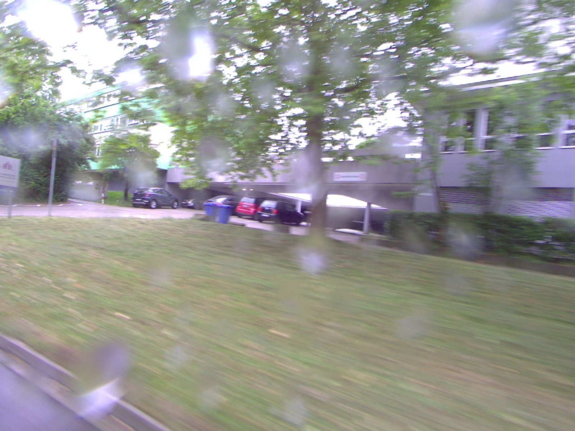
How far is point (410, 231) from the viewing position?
51.8 feet

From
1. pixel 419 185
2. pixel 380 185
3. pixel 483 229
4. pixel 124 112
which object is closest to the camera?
pixel 124 112

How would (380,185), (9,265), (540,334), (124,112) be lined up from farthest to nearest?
(380,185), (124,112), (9,265), (540,334)

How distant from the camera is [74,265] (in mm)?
6354

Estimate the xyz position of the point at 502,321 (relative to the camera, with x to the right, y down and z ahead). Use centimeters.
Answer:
(319, 152, 534)

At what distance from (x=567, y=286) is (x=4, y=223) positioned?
15552mm

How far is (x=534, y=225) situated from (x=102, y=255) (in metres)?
14.4

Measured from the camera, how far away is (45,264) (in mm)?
6169

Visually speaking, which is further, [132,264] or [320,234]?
[320,234]

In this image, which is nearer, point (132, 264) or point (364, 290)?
point (364, 290)

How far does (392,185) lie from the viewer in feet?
64.8

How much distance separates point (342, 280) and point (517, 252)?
9.99m

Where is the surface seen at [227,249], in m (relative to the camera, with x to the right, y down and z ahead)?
(-1.62, 0.89, 9.47)

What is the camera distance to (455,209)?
57.1 feet

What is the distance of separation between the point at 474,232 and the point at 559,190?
4.30 metres

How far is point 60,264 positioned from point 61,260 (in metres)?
0.47

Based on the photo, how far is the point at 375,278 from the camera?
7468 millimetres

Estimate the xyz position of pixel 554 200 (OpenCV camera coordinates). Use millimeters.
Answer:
(11208, -584, 15229)

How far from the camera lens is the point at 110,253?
25.4 ft

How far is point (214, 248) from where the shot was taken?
30.9ft

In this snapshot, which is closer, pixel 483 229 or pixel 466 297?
pixel 466 297

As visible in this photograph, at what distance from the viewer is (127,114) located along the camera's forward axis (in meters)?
7.09

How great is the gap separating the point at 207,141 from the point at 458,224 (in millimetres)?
10456
